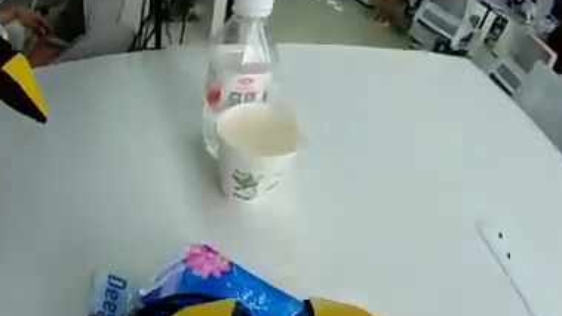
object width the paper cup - 6.1 cm.
